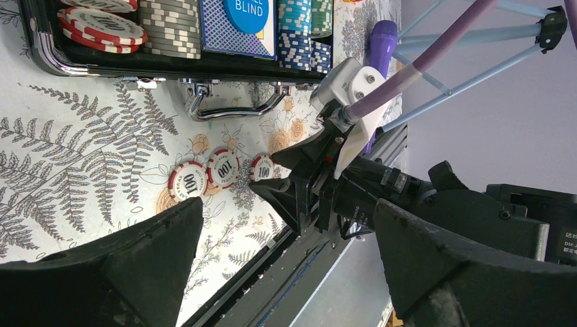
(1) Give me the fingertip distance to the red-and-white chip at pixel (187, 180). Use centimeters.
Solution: It's 14.2 cm.
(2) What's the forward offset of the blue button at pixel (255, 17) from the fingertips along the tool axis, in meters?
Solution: Around 0.185 m forward.
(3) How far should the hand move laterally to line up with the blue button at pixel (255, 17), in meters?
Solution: Probably 0.029 m left.
